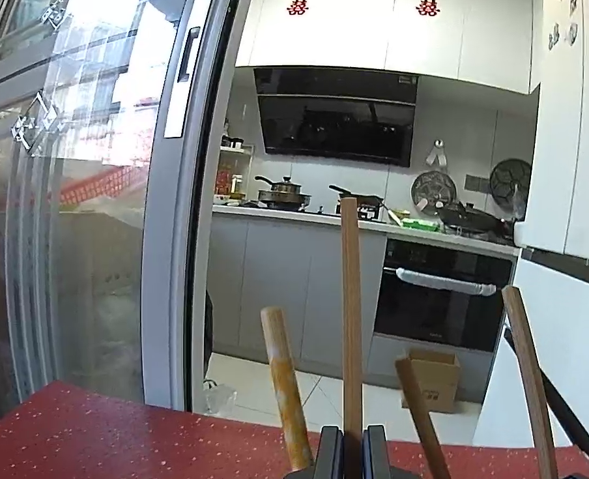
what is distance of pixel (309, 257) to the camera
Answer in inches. roughly 77.9 in
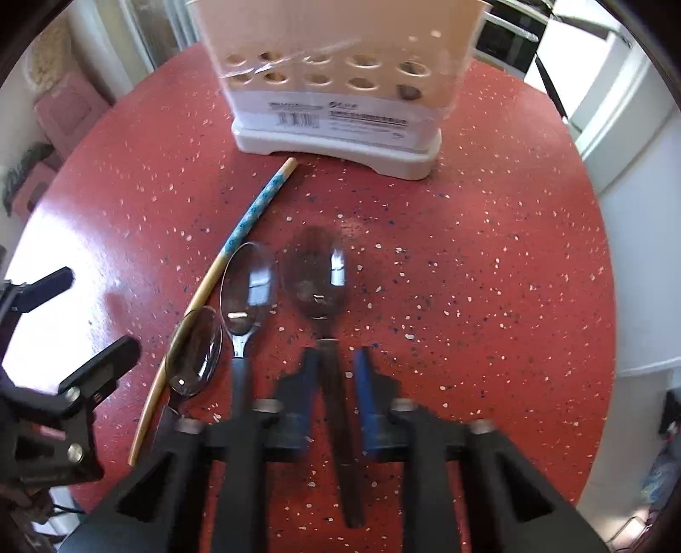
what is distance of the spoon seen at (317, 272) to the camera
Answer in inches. roughly 5.7 in
